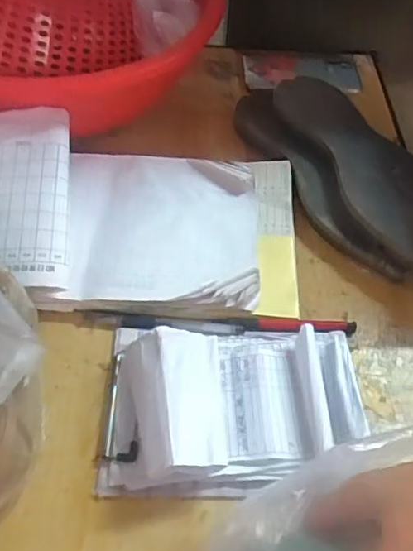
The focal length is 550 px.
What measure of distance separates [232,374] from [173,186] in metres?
0.222

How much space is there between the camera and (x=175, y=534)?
16.85 inches

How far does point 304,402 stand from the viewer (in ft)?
1.565

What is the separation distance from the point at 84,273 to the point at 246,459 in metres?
0.219

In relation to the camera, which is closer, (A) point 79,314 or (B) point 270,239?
(A) point 79,314

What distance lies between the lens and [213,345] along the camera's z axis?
498mm

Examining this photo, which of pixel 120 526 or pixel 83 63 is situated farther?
pixel 83 63

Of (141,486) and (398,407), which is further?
(398,407)

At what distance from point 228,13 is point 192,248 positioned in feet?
1.412

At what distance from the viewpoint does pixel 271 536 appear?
0.349 m

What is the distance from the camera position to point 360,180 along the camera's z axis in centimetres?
59.2

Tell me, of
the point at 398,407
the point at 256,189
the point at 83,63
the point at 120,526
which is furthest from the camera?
the point at 256,189

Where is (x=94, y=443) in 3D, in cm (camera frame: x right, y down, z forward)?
(-9.2, 13.7, 46.7)

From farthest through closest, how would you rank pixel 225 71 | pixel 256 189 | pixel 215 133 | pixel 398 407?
pixel 225 71 > pixel 215 133 > pixel 256 189 > pixel 398 407

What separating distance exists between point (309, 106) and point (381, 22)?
0.268 meters

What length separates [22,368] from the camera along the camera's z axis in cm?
37.3

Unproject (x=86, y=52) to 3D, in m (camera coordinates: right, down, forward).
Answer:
(-0.124, -0.231, 0.556)

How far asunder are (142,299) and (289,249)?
0.552ft

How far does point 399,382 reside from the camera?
51.0 cm

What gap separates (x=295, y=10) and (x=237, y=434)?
615mm

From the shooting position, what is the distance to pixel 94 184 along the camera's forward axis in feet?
1.897

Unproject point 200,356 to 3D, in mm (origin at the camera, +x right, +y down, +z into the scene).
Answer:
(-5, 69, 477)

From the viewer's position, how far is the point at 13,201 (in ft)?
1.674
